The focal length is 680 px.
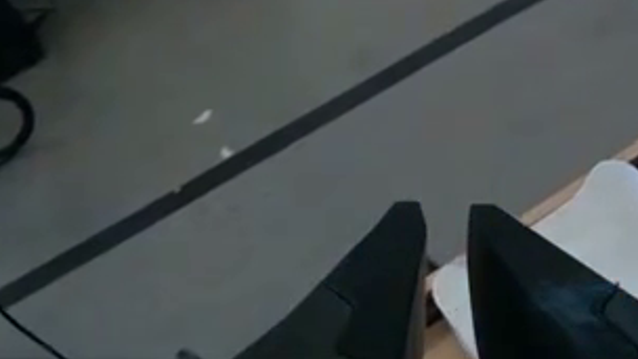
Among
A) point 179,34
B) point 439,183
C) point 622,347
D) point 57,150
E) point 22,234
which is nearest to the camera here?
point 622,347

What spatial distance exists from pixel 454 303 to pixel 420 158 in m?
1.265

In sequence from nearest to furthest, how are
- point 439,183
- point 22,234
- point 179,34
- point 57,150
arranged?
point 439,183
point 22,234
point 57,150
point 179,34

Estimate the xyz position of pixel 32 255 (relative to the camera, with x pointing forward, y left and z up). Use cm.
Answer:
(194.3, 76.4, -19.8)

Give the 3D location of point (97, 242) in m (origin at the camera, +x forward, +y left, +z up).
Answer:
(1.907, 0.583, -0.163)

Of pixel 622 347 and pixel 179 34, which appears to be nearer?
pixel 622 347

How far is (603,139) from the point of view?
5.352 ft

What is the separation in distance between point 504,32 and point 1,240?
1546mm

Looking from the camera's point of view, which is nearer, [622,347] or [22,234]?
[622,347]

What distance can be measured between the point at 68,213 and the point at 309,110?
2.402ft

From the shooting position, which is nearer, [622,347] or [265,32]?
[622,347]

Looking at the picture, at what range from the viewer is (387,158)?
5.870 ft

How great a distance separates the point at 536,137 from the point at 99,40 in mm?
1552

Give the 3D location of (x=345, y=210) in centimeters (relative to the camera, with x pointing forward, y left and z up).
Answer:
(173.4, -7.2, -7.7)

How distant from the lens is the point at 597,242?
532 millimetres

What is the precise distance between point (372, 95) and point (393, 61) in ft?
0.455

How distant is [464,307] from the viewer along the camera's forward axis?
512 millimetres

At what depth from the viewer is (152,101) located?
2.164 meters

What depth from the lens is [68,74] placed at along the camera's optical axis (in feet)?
7.747

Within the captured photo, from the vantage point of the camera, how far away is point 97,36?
7.996ft

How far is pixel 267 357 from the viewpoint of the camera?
0.206 ft

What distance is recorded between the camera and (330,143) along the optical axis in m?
1.871

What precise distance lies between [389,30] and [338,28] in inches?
6.64
